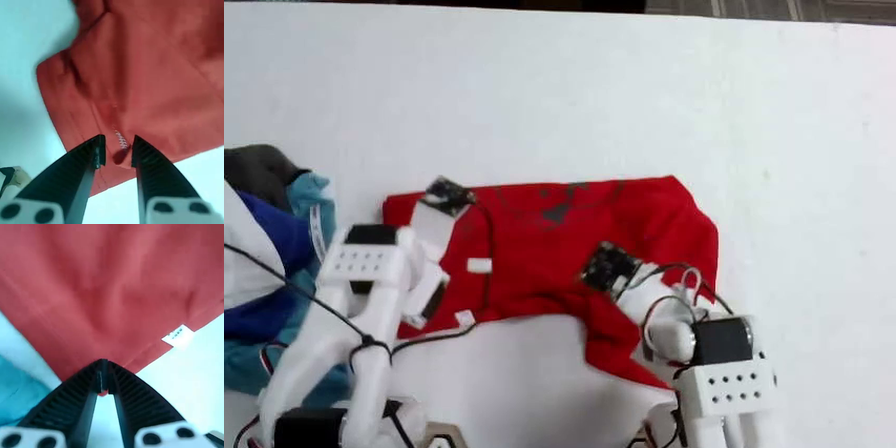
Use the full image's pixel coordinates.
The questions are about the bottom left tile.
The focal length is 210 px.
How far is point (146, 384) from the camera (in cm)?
10.5
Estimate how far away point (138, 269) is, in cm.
11.9
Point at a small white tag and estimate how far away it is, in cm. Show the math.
Location: (178, 336)
Edge pixels: (172, 345), (185, 326)
Size in pixels = sqrt((185 - 172)**2 + (345 - 326)**2) = 23 px
Real size ~ 1.5 cm
Depth = focal length * real size / size in pixels = 210 * 1.5 / 23 = 13.7 cm
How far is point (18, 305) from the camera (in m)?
0.124
